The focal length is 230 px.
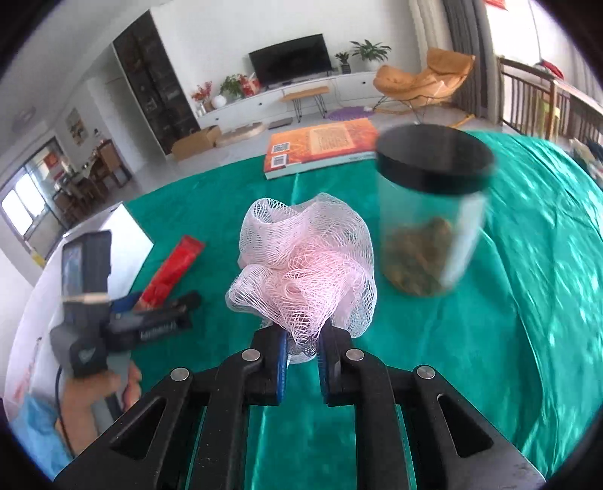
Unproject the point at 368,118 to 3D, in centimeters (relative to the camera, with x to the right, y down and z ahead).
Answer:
(58.6, -110.2, 167.6)

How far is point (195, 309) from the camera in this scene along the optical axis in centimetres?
21.7

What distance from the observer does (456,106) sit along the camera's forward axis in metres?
1.594

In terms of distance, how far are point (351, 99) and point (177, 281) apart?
99.25 inches

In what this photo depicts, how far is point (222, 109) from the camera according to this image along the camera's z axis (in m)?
2.281

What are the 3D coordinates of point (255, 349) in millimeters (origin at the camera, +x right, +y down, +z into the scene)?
(-17, 39, 84)

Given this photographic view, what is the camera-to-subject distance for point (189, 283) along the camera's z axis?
9.73 inches

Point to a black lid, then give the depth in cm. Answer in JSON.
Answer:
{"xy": [436, 157], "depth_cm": 9.3}

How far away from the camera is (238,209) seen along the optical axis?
1.059 feet

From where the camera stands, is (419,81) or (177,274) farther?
(419,81)

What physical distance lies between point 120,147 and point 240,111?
7.766ft

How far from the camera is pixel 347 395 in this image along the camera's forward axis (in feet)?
0.206

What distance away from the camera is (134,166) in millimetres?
3126

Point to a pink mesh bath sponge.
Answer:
[307,264]

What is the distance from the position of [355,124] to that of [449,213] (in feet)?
1.142

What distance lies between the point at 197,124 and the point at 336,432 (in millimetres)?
3203

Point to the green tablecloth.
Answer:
(508,320)

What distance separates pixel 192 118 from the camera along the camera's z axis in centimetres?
240.6

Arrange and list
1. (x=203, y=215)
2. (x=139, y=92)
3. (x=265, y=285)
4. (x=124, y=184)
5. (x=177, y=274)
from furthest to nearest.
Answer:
(x=124, y=184), (x=139, y=92), (x=203, y=215), (x=177, y=274), (x=265, y=285)

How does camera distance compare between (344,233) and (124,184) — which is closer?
(344,233)
